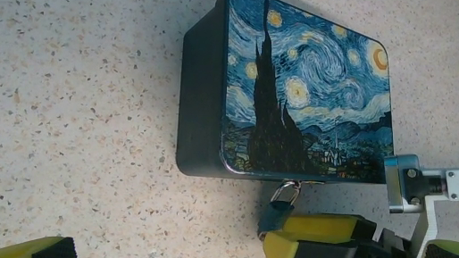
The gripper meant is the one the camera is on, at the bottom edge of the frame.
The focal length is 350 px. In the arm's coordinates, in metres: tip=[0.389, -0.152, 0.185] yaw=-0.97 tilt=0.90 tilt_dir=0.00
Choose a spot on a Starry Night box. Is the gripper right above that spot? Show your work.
Starry Night box: at (286, 91)
Spot straight below the gripper: (98, 228)
Gap right in the image ~ 0.098 m
Gap up in the image ~ 0.094 m
Image right, in the arm's axes = (cos(yaw), sin(yaw)) = (cos(-0.97), sin(-0.97)) = (0.565, -0.825)
Image up, in the arm's axes = (-sin(yaw), cos(yaw)) = (0.825, 0.565)
Move = gap right * image right + gap up * image up = 0.098 * (0.565, -0.825) + 0.094 * (0.825, 0.565) = (0.133, -0.028) m
Target = tip + move = (0.389, -0.152) + (0.133, -0.028) = (0.522, -0.180) m
Length of the move = sqrt(0.133**2 + (-0.028)**2) = 0.136 m
Lined up (within 0.02 m)? 0.136 >= 0.02, so no
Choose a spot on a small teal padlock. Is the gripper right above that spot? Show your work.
Small teal padlock: at (278, 212)
Spot straight below the gripper: (98, 228)
Gap right in the image ~ 0.128 m
Gap up in the image ~ 0.012 m
Image right, in the arm's axes = (cos(yaw), sin(yaw)) = (cos(-0.97), sin(-0.97)) = (0.565, -0.825)
Image up, in the arm's axes = (-sin(yaw), cos(yaw)) = (0.825, 0.565)
Move = gap right * image right + gap up * image up = 0.128 * (0.565, -0.825) + 0.012 * (0.825, 0.565) = (0.082, -0.099) m
Target = tip + move = (0.389, -0.152) + (0.082, -0.099) = (0.471, -0.251) m
Length of the move = sqrt(0.082**2 + (-0.099)**2) = 0.129 m
Lined up (within 0.02 m)? 0.129 >= 0.02, so no
